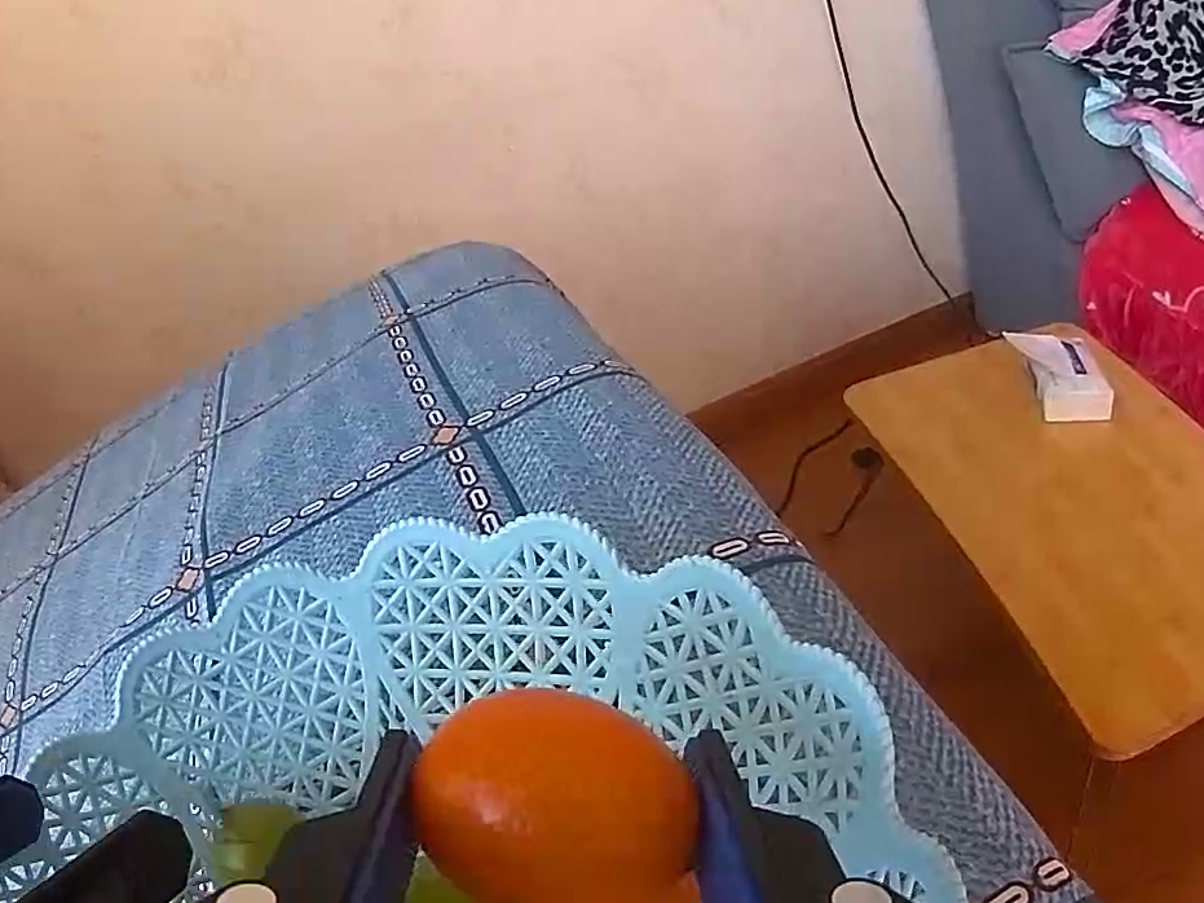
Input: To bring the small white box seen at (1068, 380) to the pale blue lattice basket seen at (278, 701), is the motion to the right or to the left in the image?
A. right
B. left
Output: B
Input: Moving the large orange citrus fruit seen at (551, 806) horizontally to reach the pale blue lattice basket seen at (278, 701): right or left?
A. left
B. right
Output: A
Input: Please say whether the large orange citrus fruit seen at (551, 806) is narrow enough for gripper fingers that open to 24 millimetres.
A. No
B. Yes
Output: A
